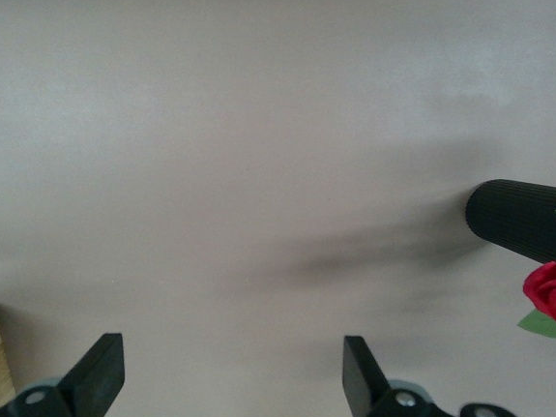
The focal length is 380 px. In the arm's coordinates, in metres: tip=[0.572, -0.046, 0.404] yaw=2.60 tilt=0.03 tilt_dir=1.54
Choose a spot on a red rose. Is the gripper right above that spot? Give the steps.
Red rose: pixel (545, 285)
Where the gripper would land: (247, 209)
Gap right in the picture: about 0.180 m
Gap up in the picture: about 0.004 m
Picture right, in the arm's axes = (cos(yaw), sin(yaw)) = (cos(2.60), sin(2.60)) = (-0.857, 0.516)
Picture up, in the arm's axes = (-sin(yaw), cos(yaw)) = (-0.516, -0.857)
Move = gap right * picture right + gap up * picture up = 0.180 * (-0.857, 0.516) + 0.004 * (-0.516, -0.857) = (-0.156, 0.089) m
Goal = tip + move = (0.572, -0.046) + (-0.156, 0.089) = (0.416, 0.043) m
Length of the move = sqrt((-0.156)^2 + 0.089^2) = 0.180 m
Lined up (within 0.02 m)? 0.180 >= 0.02, so no
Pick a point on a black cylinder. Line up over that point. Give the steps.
Black cylinder: pixel (509, 213)
Where the gripper would land: (247, 209)
Gap right in the picture: about 0.333 m
Gap up in the picture: about 0.004 m
Picture right, in the arm's axes = (cos(yaw), sin(yaw)) = (cos(2.60), sin(2.60)) = (-0.857, 0.516)
Picture up, in the arm's axes = (-sin(yaw), cos(yaw)) = (-0.516, -0.857)
Move = gap right * picture right + gap up * picture up = 0.333 * (-0.857, 0.516) + 0.004 * (-0.516, -0.857) = (-0.287, 0.168) m
Goal = tip + move = (0.572, -0.046) + (-0.287, 0.168) = (0.285, 0.122) m
Length of the move = sqrt((-0.287)^2 + 0.168^2) = 0.333 m
Lined up before moving (within 0.02 m)? 0.333 >= 0.02, so no
